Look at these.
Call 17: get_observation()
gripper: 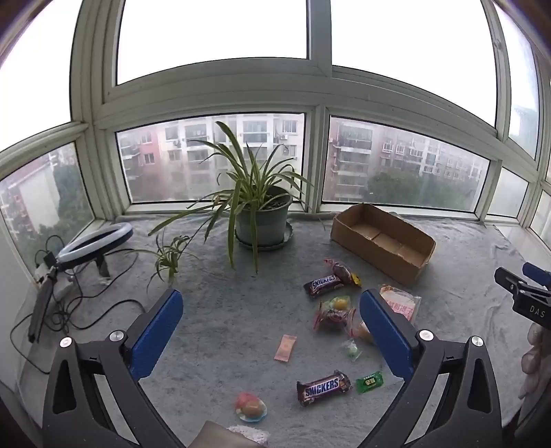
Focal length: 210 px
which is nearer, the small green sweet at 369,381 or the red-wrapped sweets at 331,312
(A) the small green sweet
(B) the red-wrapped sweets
A
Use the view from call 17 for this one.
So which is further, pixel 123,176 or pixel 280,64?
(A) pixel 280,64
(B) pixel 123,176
B
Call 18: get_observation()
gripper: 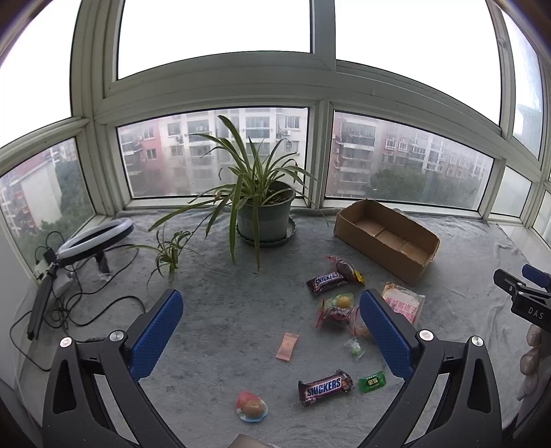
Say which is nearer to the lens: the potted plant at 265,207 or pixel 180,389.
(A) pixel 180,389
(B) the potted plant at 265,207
A
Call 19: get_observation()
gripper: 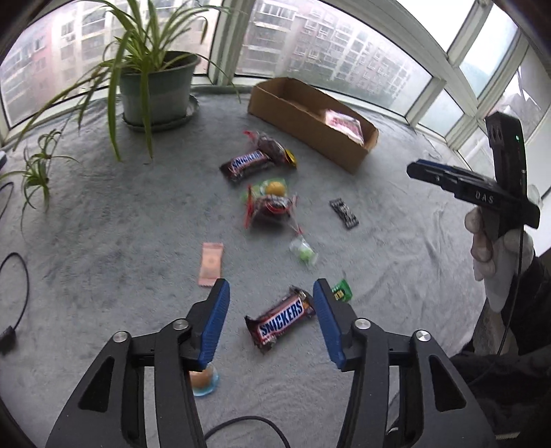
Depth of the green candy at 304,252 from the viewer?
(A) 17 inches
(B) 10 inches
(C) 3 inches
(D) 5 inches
B
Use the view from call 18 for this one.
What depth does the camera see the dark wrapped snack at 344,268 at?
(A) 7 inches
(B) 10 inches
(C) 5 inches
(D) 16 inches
D
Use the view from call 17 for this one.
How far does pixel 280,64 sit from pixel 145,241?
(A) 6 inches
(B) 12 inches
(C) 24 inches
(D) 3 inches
C
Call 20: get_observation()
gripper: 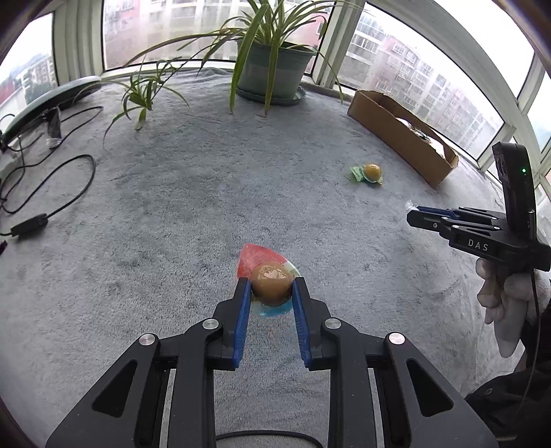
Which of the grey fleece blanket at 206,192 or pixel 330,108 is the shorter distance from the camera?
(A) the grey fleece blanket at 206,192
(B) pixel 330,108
A
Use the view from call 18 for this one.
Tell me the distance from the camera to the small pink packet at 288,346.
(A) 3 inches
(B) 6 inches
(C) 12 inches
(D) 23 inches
C
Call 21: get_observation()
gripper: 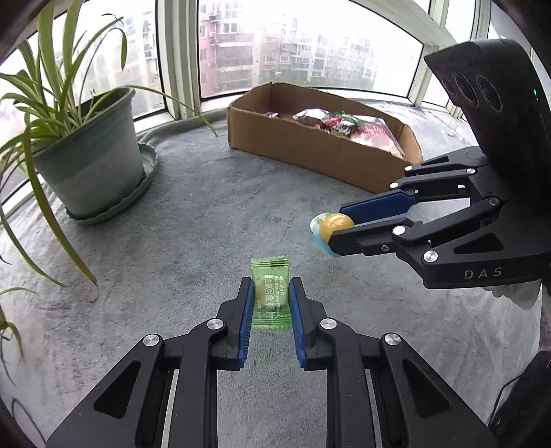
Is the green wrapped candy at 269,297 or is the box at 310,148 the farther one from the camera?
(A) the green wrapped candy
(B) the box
B
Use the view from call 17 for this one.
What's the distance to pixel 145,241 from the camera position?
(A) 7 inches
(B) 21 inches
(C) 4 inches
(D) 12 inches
B
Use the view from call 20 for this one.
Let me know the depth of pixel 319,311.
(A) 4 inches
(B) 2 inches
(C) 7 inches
A
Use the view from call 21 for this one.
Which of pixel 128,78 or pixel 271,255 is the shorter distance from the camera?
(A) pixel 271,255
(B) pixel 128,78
A
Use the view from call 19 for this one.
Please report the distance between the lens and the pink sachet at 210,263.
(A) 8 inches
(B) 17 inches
A
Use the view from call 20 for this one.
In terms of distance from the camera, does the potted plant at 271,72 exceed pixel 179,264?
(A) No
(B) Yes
B
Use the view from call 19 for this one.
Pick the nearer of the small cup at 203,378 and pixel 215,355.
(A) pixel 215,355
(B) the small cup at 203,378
B
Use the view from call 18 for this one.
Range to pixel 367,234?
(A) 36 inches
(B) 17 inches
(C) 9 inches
B
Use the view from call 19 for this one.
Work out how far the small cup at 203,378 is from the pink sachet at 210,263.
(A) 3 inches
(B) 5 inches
B
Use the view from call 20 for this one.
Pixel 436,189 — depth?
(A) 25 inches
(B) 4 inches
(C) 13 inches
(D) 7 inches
C
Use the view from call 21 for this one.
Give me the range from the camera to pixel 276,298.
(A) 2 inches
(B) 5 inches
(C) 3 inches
B
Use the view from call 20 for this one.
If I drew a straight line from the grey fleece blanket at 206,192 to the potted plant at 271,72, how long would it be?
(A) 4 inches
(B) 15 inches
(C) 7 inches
C
